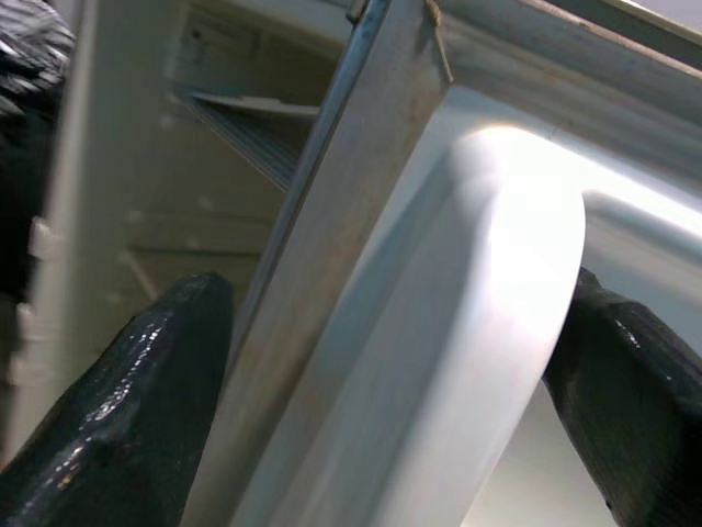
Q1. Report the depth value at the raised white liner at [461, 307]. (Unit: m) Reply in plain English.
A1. The camera is separated from the raised white liner at [461, 307] by 0.068m.

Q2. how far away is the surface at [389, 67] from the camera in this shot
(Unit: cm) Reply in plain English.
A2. The estimated depth of the surface at [389, 67] from the camera is 10.5cm.

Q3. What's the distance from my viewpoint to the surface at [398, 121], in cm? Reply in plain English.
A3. The z-distance from the camera to the surface at [398, 121] is 10.7cm.

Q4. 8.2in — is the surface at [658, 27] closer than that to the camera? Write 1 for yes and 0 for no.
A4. 1

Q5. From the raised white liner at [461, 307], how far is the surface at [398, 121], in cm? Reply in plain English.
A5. The distance of the raised white liner at [461, 307] from the surface at [398, 121] is about 5.7cm.

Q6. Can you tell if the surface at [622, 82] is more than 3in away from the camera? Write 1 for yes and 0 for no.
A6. 1

